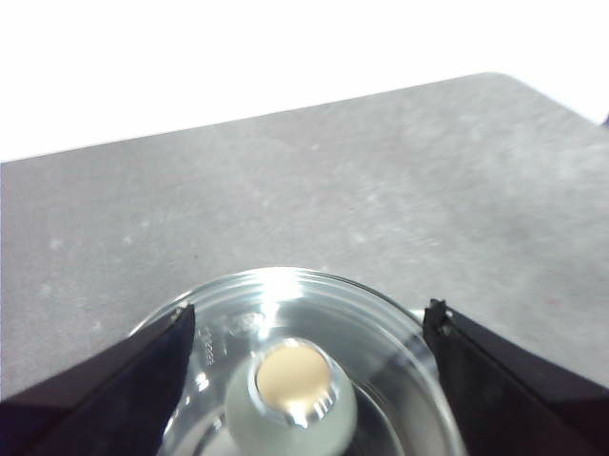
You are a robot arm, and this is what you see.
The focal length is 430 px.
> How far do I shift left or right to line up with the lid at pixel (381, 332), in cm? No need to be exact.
Right 5cm
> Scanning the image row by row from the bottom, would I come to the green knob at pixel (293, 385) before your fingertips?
Yes
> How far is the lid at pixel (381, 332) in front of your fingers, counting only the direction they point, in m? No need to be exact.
0.16m
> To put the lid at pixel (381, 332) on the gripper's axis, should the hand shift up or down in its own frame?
Down
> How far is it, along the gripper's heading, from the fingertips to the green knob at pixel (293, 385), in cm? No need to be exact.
6cm
